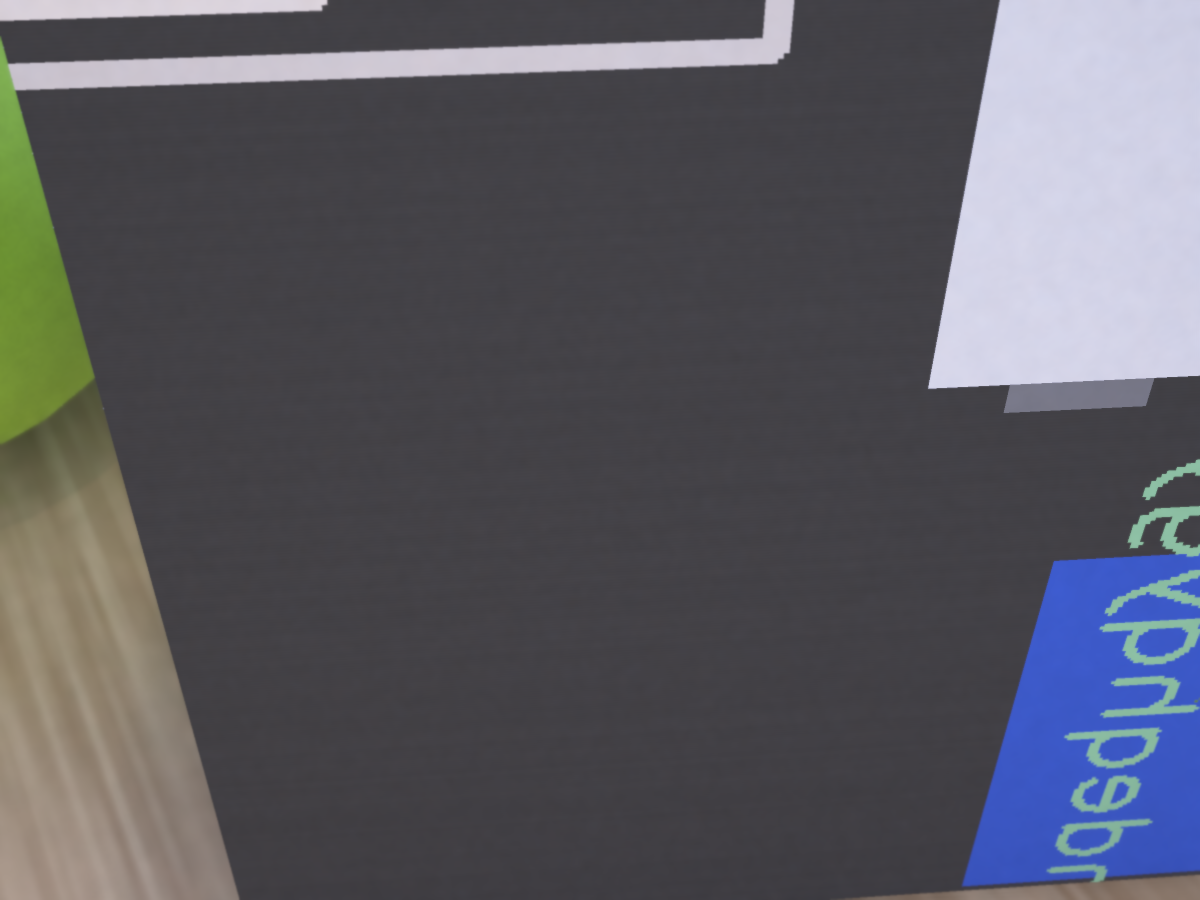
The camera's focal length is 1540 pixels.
distance from camera to the spot at column 708, row 483? A rough figure will do.
Answer:
Roughly 13 cm.
Can you tell if the spot at column 571, row 452 is closer to the camera than the spot at column 93, row 7? (yes/no)
Answer:
no
what is distance of the spot at column 996, row 279 to the camera
A rough figure will do.
Answer:
12 cm or so.
The spot at column 754, row 220 is it farther from camera than the spot at column 818, row 606? (yes/no)
Answer:
no
Say the depth of the spot at column 839, row 245. A rough figure will do.
Answer:
Its depth is about 11 cm.
